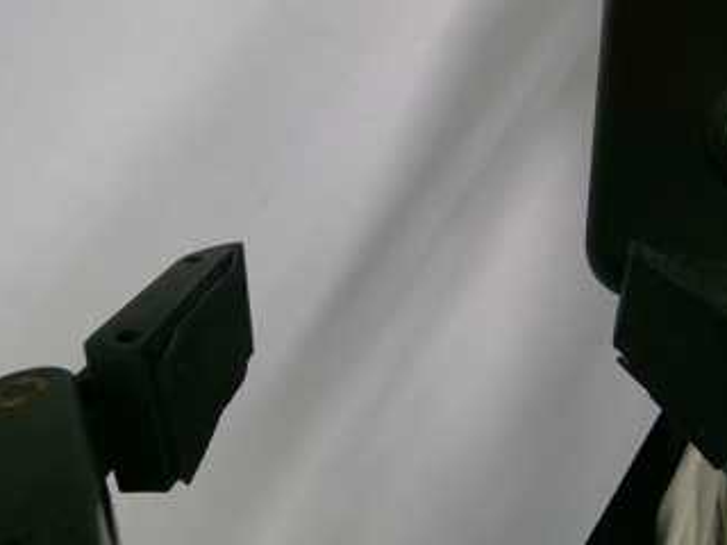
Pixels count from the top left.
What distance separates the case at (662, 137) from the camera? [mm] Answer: 104mm
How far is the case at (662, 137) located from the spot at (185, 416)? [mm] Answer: 111mm
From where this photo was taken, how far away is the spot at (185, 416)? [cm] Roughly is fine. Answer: 8cm
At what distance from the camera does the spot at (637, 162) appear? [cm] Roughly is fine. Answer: 11cm
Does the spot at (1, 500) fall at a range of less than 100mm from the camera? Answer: yes
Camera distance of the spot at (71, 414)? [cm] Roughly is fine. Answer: 7cm
